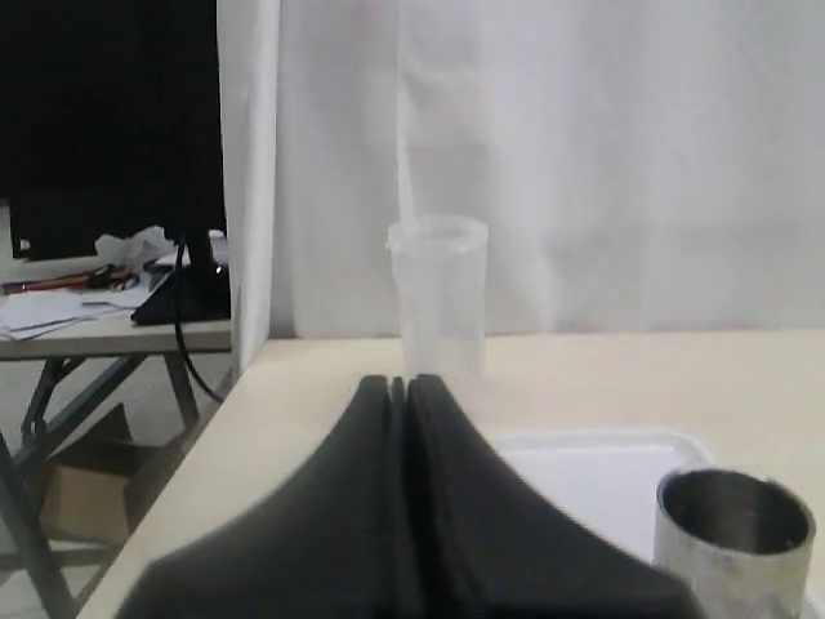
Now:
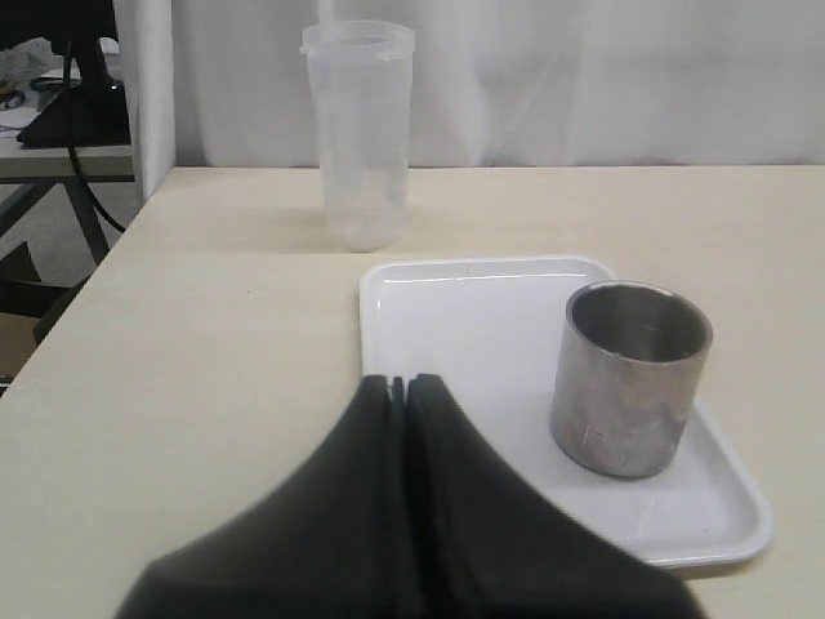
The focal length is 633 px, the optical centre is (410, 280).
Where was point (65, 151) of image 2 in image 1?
[171, 328]
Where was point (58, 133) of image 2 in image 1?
[167, 311]
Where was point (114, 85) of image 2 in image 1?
[218, 268]
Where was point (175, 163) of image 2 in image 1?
[269, 337]
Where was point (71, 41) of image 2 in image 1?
[185, 234]
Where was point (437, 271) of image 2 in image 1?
[519, 444]
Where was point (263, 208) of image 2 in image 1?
[348, 379]
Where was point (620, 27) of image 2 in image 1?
[681, 203]
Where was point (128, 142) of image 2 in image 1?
[228, 318]
